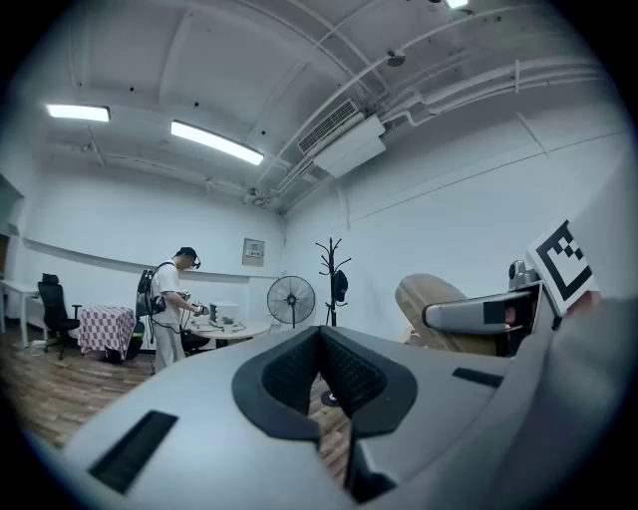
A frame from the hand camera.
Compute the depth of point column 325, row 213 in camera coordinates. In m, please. Close to 2.847 m.
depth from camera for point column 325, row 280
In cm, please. Around 256.3 cm.
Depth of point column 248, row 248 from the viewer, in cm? Around 320.7 cm.
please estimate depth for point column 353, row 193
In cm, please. About 245.3 cm from the camera.
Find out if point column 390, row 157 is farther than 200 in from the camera no
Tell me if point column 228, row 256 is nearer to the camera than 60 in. no
